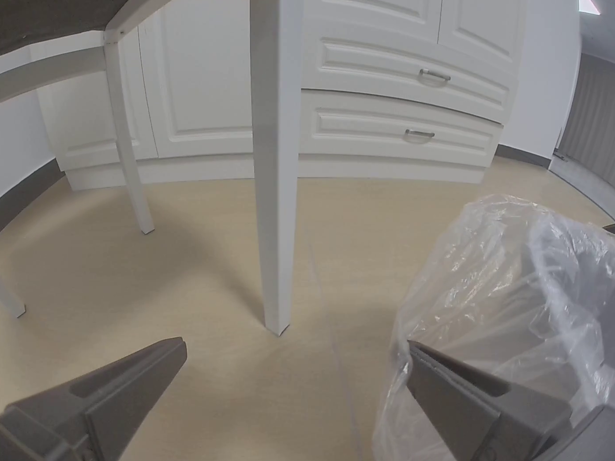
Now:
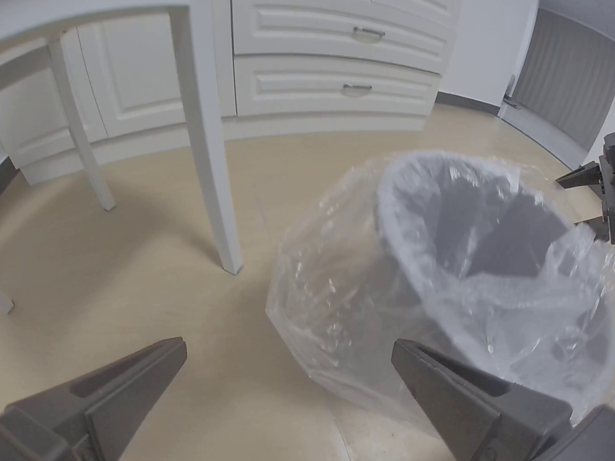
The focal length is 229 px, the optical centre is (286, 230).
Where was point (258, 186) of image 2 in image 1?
[311, 232]
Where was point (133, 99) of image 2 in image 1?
[189, 122]
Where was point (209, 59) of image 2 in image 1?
[296, 68]
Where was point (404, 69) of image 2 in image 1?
[467, 116]
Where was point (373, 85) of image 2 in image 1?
[436, 133]
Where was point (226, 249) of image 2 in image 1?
[275, 307]
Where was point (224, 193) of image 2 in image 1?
[286, 244]
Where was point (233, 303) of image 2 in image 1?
[272, 371]
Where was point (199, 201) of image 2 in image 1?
[245, 240]
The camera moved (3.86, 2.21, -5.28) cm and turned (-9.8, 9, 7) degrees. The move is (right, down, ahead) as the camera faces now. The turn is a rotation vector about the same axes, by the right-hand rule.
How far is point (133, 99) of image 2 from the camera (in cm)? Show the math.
Match in image 1: (189, 122)
Lens distortion: too large to triangulate
Estimated depth ≈ 50.7 cm
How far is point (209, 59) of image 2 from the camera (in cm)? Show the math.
Match in image 1: (296, 68)
Lens distortion: too large to triangulate
Estimated depth ≈ 15.7 cm
